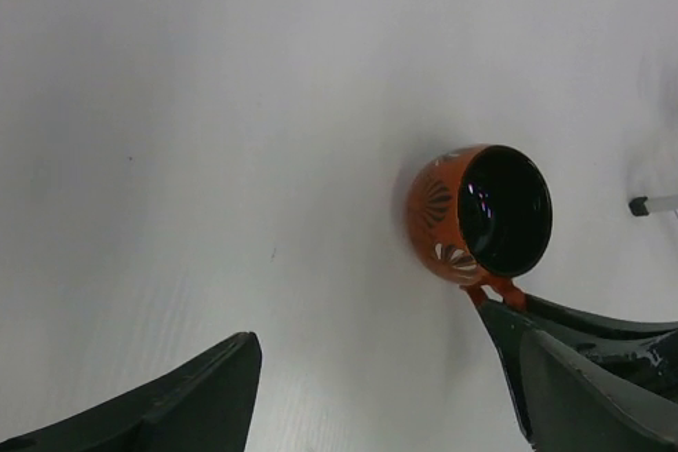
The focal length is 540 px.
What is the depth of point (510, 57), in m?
0.371
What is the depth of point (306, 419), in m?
0.312
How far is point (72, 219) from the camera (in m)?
0.253
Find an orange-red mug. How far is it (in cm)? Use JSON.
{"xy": [480, 203], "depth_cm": 33.7}
